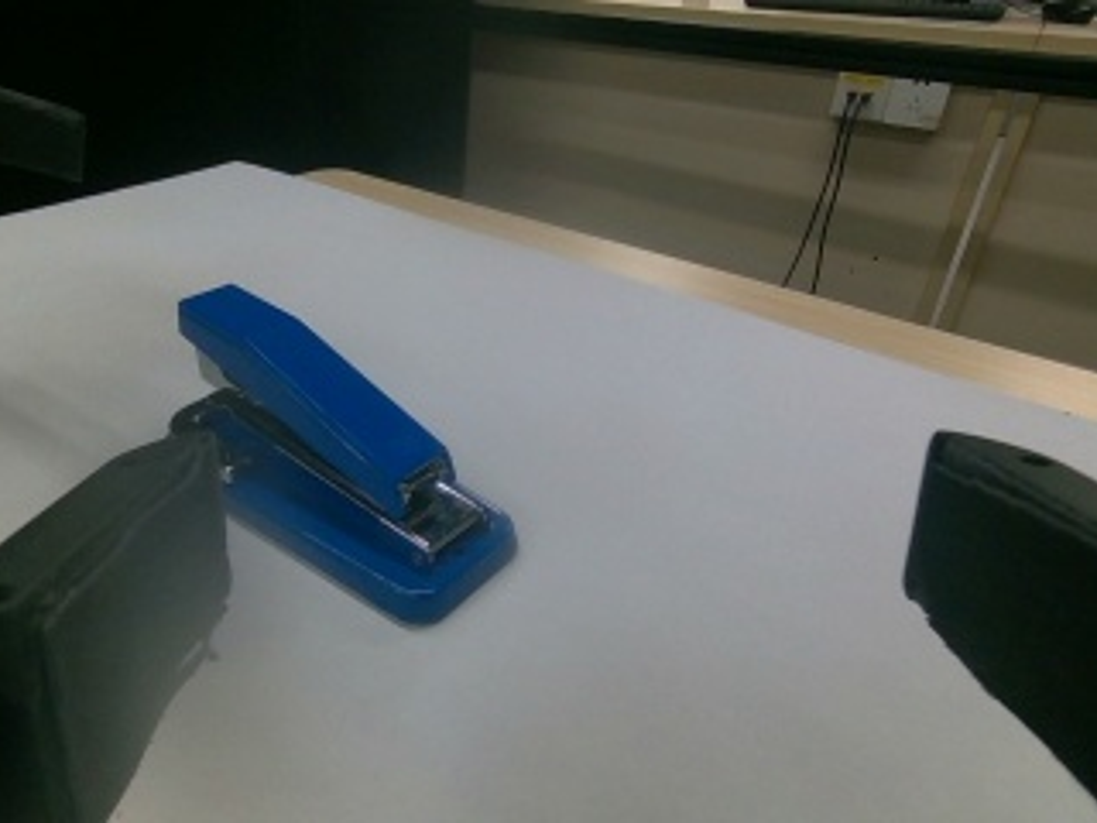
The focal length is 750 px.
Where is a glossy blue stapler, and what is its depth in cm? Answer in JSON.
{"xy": [337, 471], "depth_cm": 23.3}
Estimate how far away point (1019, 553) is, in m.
0.073
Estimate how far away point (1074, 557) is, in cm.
6.7
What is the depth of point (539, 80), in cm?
153.2
